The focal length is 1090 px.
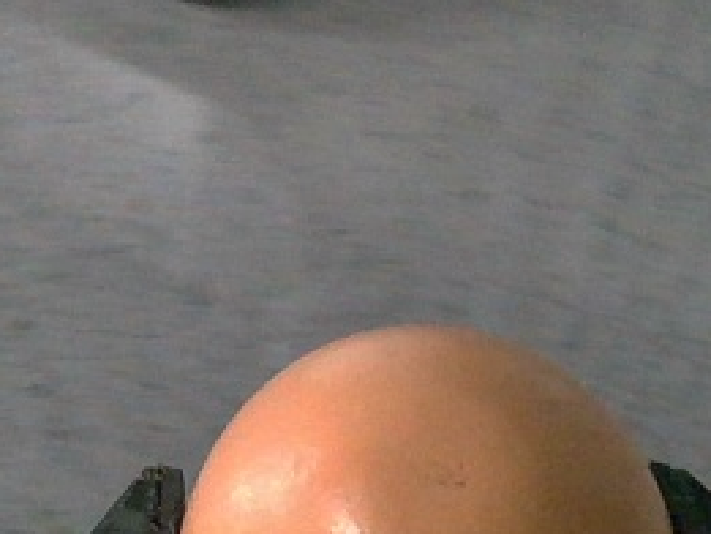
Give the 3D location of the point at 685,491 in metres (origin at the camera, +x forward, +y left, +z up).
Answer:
(0.096, -0.029, -0.020)

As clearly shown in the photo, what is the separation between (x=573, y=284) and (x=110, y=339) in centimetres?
12.4

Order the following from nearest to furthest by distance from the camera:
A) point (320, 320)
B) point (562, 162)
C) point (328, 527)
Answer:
point (328, 527) < point (320, 320) < point (562, 162)

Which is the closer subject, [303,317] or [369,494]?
[369,494]

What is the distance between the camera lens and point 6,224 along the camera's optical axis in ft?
1.003

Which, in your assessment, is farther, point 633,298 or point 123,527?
point 633,298

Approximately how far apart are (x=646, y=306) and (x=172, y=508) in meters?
0.218

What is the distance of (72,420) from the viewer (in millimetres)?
267

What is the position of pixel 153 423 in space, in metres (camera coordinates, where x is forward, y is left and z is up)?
(0.267, 0.050, -0.039)

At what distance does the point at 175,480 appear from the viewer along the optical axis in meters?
0.096

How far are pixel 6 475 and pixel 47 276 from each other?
6.1cm

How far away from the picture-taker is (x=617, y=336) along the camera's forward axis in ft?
0.931

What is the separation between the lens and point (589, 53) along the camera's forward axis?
35.0 centimetres

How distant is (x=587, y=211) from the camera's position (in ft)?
1.015

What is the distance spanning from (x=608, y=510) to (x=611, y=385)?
0.651 ft

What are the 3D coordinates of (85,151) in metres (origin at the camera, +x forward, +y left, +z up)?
(0.324, 0.081, 0.035)

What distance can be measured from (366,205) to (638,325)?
82 millimetres

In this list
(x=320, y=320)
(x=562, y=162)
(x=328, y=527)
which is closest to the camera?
(x=328, y=527)

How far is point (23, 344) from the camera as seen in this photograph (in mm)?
281

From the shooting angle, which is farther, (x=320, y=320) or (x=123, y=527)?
(x=320, y=320)

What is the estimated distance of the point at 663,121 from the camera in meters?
0.332

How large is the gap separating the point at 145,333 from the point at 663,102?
17.2 centimetres

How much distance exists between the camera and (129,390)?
10.72 inches
